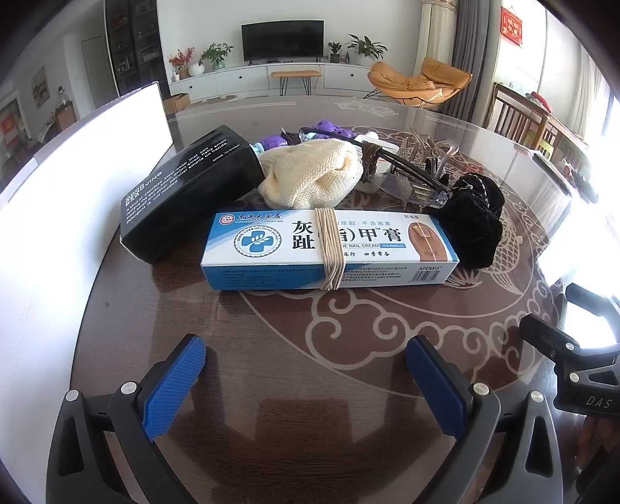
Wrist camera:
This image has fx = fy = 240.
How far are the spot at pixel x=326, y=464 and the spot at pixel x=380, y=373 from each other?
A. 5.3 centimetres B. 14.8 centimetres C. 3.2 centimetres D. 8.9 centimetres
A
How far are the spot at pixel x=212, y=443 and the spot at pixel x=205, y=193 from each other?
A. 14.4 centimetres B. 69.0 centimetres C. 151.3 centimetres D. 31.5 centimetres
A
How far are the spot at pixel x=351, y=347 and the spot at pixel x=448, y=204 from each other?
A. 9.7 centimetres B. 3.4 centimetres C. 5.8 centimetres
A
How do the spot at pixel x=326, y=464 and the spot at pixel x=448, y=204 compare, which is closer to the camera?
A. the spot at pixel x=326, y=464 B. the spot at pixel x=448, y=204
A
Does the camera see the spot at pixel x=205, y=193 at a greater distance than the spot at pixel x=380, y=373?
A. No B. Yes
B
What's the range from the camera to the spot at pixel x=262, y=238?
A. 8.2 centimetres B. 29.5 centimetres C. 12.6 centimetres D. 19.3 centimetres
C
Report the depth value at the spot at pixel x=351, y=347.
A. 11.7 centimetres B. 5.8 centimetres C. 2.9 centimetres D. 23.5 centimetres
A
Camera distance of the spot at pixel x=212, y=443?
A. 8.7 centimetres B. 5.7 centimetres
A
